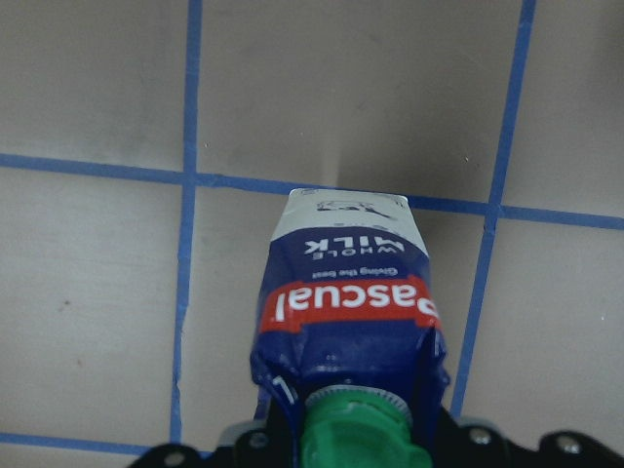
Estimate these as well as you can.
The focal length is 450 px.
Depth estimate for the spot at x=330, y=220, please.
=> about 19.4 cm
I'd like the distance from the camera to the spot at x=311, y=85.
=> about 33.3 cm
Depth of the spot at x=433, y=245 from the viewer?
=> about 36.0 cm
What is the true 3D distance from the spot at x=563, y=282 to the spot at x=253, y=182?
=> about 26.3 cm
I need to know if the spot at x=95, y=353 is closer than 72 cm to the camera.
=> yes
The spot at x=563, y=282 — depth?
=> about 36.8 cm
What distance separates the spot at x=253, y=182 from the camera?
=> about 34.7 cm
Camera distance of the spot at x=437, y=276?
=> about 36.5 cm
